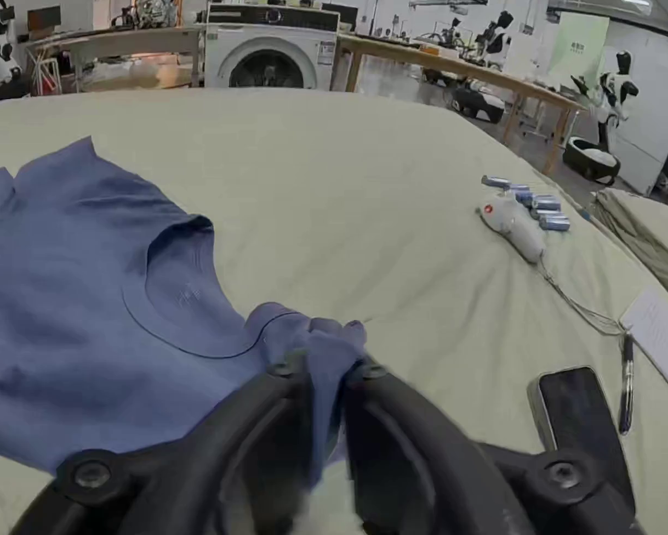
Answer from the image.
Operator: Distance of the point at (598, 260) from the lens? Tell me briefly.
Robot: Around 38.3 cm.
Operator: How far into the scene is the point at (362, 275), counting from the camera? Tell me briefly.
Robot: 30.7 cm.
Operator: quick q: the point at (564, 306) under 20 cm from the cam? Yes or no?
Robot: no
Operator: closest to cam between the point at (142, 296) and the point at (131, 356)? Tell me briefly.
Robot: Closer: the point at (131, 356)
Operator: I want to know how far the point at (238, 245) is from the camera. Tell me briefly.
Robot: Its depth is about 31.2 cm.
